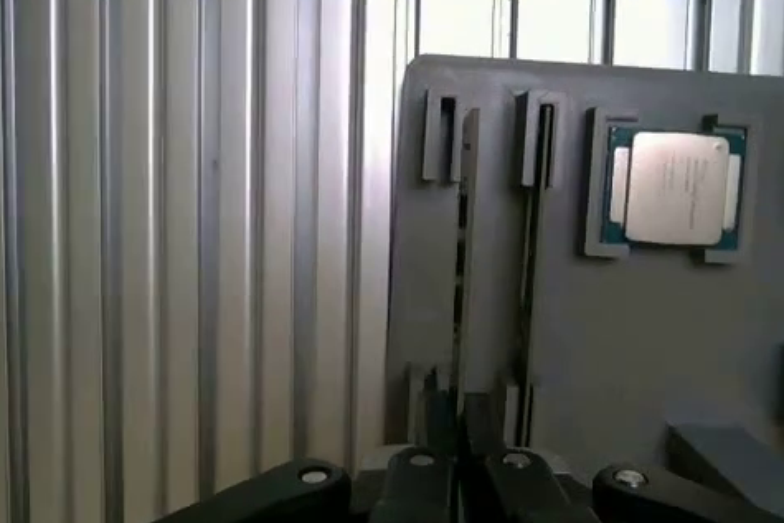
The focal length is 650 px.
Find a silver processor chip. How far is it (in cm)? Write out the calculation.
Position in the image: (677, 170)
Opposite edges: (672, 243), (680, 134)
Size in pixels = sqrt((680 - 672)^2 + (243 - 134)^2) = 109 px
Actual size ≈ 4.1 cm
Distance = focal length * actual size / size in pixels = 650 * 4.1 / 109 = 24.4 cm
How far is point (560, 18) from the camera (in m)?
0.26
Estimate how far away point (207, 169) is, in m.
0.27
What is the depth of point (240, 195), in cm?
26.7
